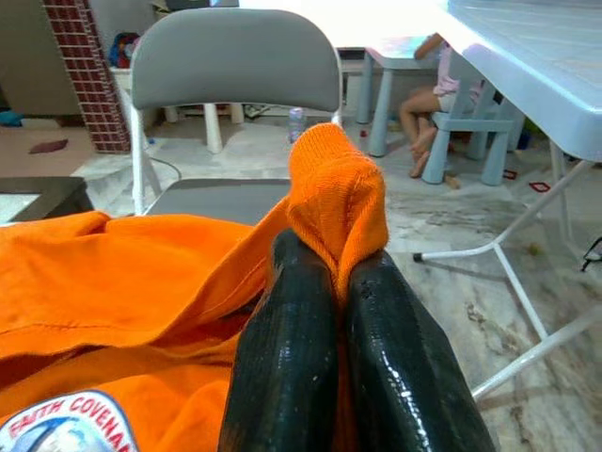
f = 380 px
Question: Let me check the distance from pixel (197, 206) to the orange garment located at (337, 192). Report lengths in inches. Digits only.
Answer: 30.8

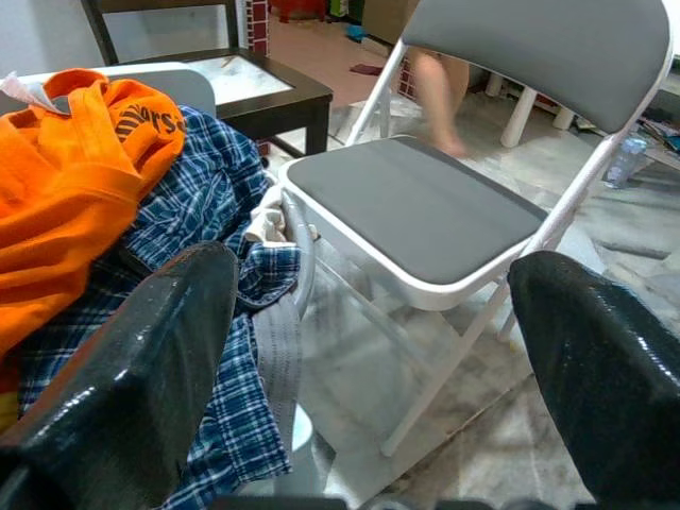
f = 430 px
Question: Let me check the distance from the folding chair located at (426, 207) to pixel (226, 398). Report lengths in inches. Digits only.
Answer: 21.8

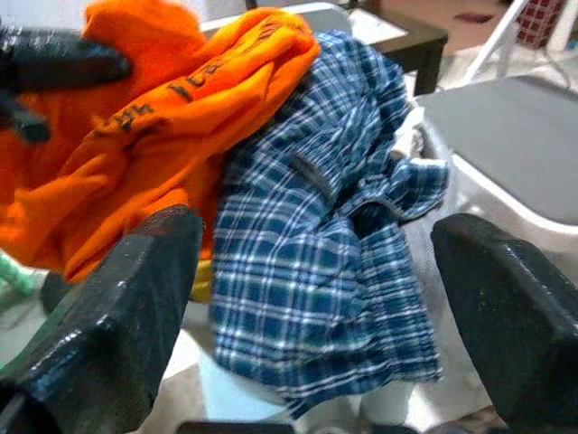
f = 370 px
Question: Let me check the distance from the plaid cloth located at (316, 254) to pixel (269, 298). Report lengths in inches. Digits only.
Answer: 1.4

